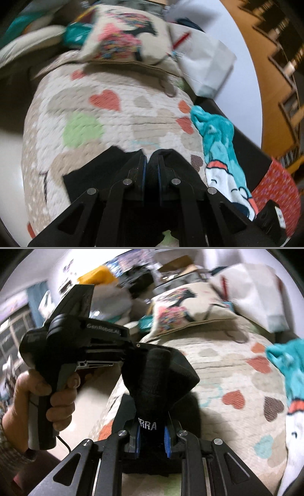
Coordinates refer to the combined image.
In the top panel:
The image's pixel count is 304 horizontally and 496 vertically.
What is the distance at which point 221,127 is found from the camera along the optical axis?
435 millimetres

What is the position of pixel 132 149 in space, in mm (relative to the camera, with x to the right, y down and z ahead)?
(-45, 52, 280)

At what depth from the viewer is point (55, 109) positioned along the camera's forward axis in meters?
0.201

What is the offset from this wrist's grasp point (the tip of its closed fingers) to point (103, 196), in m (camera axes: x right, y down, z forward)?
(-0.033, 0.013, -0.065)

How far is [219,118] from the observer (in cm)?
45.9

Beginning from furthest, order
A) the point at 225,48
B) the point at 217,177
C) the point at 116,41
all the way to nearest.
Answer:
the point at 225,48 → the point at 217,177 → the point at 116,41

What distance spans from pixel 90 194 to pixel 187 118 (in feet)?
1.562

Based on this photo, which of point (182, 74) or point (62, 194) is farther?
point (182, 74)

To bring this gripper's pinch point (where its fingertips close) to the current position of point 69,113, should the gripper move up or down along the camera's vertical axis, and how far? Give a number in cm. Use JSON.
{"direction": "up", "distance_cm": 6.7}

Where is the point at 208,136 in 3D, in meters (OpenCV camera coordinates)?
(0.239, 0.036, 0.450)

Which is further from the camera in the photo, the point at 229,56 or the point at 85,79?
the point at 229,56

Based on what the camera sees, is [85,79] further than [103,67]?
No

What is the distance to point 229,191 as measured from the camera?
12.36 inches

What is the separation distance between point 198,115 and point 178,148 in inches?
7.80

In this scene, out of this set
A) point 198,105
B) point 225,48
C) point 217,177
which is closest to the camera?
point 217,177

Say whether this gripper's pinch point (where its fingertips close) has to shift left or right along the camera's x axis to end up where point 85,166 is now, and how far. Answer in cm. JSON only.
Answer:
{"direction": "left", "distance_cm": 11.9}

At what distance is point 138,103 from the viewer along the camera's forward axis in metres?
0.370

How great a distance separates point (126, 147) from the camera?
27.2cm

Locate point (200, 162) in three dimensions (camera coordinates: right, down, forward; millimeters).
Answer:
(187, 133, 405)

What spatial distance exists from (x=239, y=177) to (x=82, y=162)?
0.520m

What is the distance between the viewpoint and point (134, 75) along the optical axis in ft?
1.305

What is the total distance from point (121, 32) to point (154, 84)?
0.250 meters

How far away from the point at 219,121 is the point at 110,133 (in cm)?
43.9

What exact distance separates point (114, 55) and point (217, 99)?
0.671m

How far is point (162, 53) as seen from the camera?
34.3 cm

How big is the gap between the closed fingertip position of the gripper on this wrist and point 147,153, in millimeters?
173

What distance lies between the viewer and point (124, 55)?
0.974 ft
